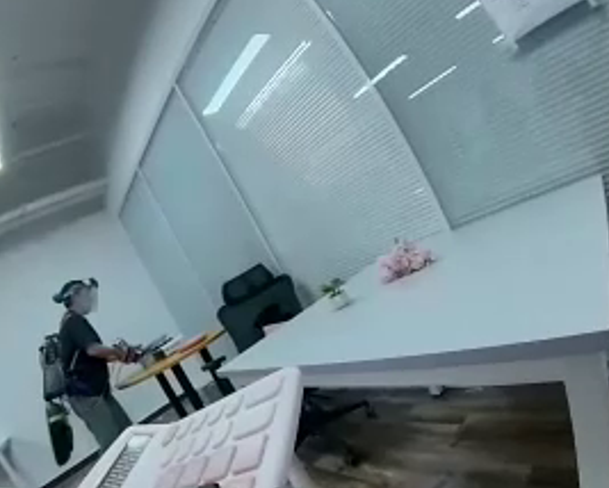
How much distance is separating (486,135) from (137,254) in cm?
393.1

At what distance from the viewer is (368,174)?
1.702 meters

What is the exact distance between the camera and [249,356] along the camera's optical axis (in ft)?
3.443

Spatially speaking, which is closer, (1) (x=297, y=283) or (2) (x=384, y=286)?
(2) (x=384, y=286)

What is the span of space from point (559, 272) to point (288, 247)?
1.772m

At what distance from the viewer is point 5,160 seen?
2.659 metres

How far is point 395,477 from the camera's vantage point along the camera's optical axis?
1.232m

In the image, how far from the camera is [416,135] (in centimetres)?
149.2

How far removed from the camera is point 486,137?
4.306 ft

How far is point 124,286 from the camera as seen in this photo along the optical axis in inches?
151.39

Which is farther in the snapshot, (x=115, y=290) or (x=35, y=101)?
(x=115, y=290)

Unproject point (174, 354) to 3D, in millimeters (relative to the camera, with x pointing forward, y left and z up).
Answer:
(2211, 912, -767)

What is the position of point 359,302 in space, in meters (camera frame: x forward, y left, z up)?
(1.063, -0.172, -0.176)

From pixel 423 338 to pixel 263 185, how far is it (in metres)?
1.759

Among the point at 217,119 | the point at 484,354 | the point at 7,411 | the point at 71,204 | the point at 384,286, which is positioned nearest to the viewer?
the point at 484,354

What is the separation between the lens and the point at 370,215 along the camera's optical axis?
1.768 m

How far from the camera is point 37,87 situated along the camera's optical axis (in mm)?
2863

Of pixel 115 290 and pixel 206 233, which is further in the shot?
pixel 115 290

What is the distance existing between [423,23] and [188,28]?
1500mm

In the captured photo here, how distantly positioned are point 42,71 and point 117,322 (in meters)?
2.889

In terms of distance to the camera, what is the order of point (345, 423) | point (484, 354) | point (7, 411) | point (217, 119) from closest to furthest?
1. point (484, 354)
2. point (345, 423)
3. point (217, 119)
4. point (7, 411)

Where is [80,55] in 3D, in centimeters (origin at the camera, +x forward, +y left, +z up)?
(292.1, 212.4, 201.1)

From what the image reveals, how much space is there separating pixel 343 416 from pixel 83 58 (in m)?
3.993
